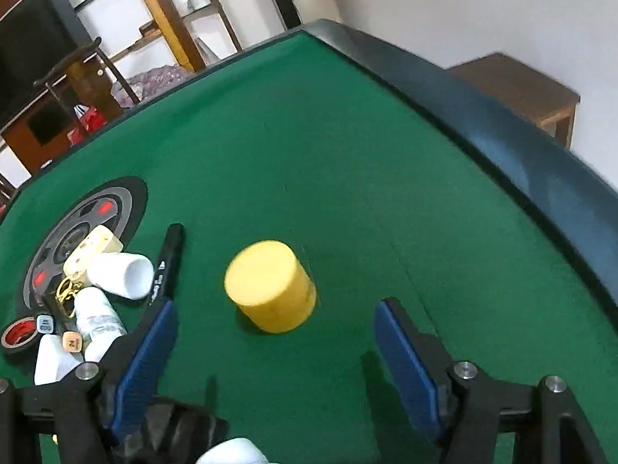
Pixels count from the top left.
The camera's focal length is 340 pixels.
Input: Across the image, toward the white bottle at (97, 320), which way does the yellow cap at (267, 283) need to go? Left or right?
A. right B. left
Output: B
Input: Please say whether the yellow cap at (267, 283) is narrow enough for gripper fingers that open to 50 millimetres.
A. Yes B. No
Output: A
